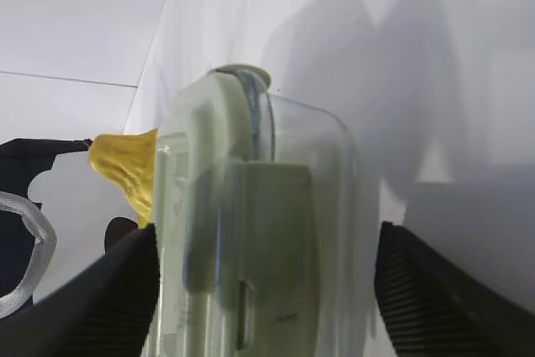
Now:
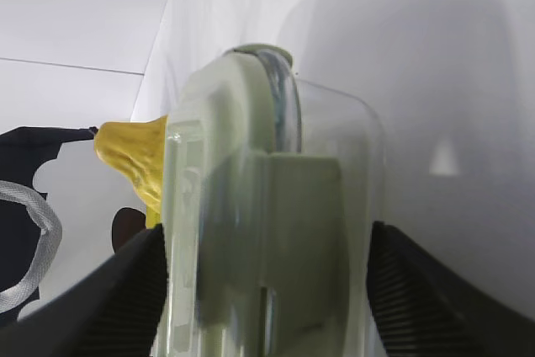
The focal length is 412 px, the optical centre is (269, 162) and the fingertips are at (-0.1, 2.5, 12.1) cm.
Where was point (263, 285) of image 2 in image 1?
[241, 279]
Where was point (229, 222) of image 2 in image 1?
[212, 224]
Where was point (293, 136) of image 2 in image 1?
[268, 146]
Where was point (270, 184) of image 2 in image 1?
[249, 188]
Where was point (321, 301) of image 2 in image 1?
[295, 293]
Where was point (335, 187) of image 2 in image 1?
[306, 190]
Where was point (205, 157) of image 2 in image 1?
[190, 166]
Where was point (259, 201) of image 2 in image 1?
[238, 204]
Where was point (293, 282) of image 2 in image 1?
[269, 275]
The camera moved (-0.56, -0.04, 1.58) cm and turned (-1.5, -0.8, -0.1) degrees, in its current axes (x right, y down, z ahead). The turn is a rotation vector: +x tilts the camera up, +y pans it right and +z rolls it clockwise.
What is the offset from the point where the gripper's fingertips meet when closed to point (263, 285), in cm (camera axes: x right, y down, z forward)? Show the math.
Same point in image 1: (241, 279)
Lens distortion: small
Corrected for the turn = (241, 279) rotated by (1.5, 0.8, 0.1) degrees = (247, 267)
Disparity in y = 267 − 285 = -18 px
Pixels from centre = 267 − 162 = 105 px
Depth = (focal length × move down − pixels from centre × move ahead) / disparity = (412 × (-0.04) − 105 × 1.58) / (-18) = (-16.48 − 165.9) / (-18) = -182.38 / (-18) = 10.1 cm
Right of the camera = (x − centre x) × depth / focal length = (263 − 269) × 10.1 / 412 = -0.1 cm
Down from the camera = (y − centre y) × depth / focal length = (285 − 162) × 10.1 / 412 = 3.0 cm
From the fingertips = (right, down, depth) − fingertips = (-0.1, 3.0, 10.1) − (-0.1, 2.5, 12.1) = (0.0, 0.5, -2.0) cm
Between the fingers? yes
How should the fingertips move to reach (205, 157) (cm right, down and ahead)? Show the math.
Same point in image 1: (190, 166)
Lens distortion: small
Corrected for the turn = (190, 166) rotated by (1.5, 0.8, 0.1) degrees = (196, 155)
Disparity in x = 196 − 205 = -9 px, too small to triangulate
Depth ≈ 12.0 cm
Right of the camera = (x − centre x) × depth / focal length = (205 − 269) × 12.0 / 412 = -1.9 cm
Down from the camera = (y − centre y) × depth / focal length = (157 − 162) × 12.0 / 412 = -0.1 cm
From the fingertips = (right, down, depth) − fingertips = (-1.9, -0.1, 12.0) − (-0.1, 2.5, 12.1) = (-1.8, -2.6, -0.1) cm
Between the fingers? no
